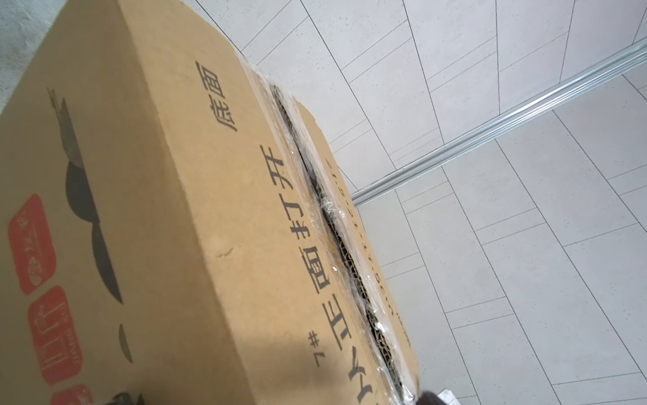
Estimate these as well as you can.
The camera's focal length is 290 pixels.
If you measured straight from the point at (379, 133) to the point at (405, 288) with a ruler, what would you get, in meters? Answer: Approx. 0.393 m
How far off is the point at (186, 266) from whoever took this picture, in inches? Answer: Approx. 3.0 in
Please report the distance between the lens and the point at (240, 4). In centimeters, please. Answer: Approx. 47.8 cm
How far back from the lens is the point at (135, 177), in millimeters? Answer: Approx. 85 mm
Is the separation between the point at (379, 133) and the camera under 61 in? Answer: Yes
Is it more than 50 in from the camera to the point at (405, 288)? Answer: No
